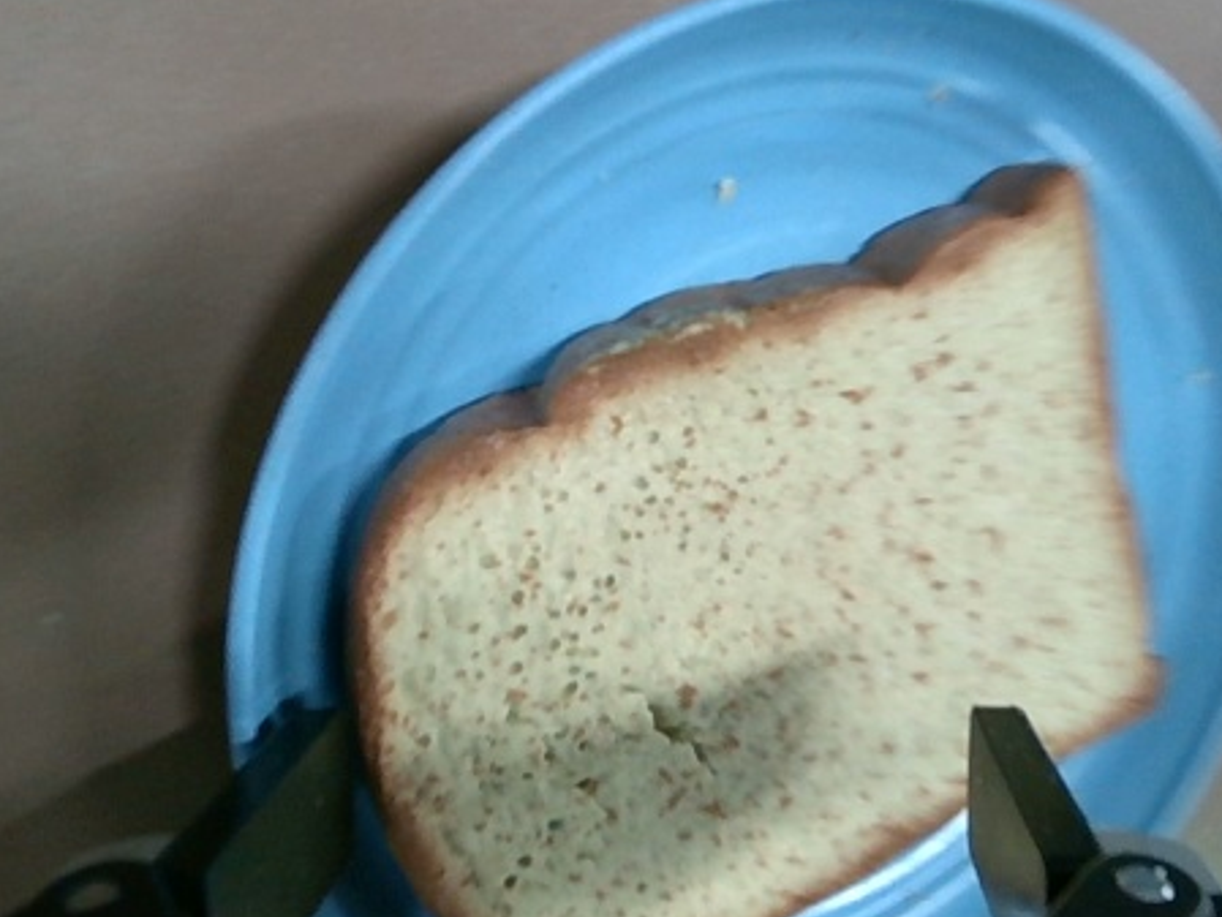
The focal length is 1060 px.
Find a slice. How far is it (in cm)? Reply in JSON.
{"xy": [698, 591], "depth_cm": 16.8}
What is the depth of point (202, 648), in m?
0.149
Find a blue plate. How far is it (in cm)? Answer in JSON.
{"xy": [738, 140], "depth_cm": 18.8}
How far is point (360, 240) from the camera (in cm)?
16.2
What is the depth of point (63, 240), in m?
0.134
